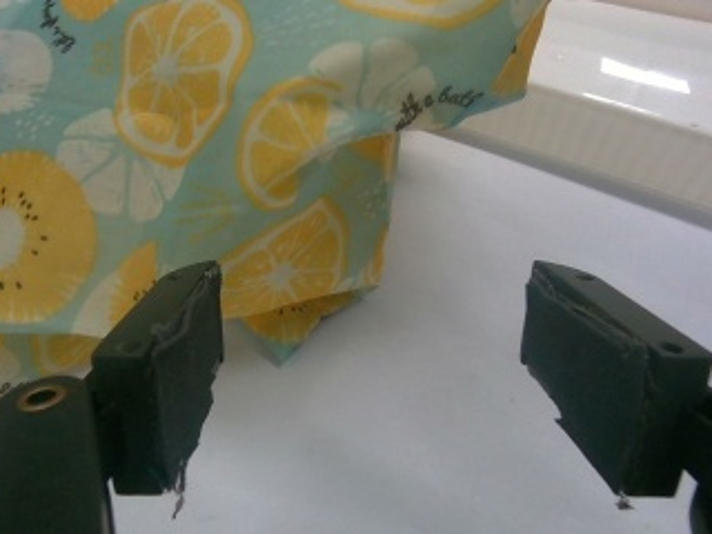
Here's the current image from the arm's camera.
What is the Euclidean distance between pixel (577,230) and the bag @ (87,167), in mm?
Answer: 207 mm or so.
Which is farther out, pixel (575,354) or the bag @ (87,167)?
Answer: I think the bag @ (87,167).
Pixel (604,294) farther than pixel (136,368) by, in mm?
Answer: About 24 mm.
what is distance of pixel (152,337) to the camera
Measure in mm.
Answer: Roughly 68 mm.
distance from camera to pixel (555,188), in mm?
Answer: 249 mm from the camera.
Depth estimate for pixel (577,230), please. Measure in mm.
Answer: About 233 mm from the camera.
